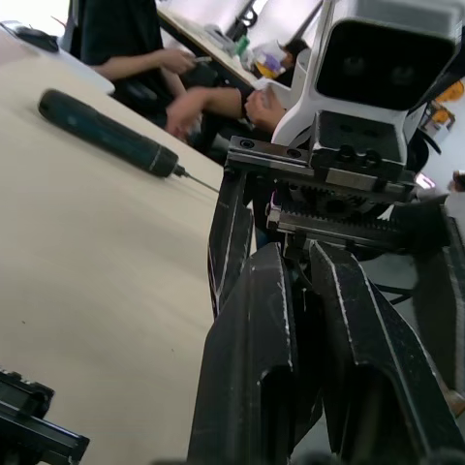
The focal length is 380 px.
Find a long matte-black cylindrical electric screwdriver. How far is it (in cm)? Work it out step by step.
Pixel: (107, 133)
Edges: (121, 158), (135, 131)
Size in the image = sqrt((135 - 121)**2 + (158 - 131)**2) = 30 px
Actual size ~ 3.9 cm
Distance from the camera = focal length * actual size / size in the image = 380 * 3.9 / 30 = 49.4 cm
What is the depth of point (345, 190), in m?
0.141
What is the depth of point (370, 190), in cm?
14.0
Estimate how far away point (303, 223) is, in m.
0.147
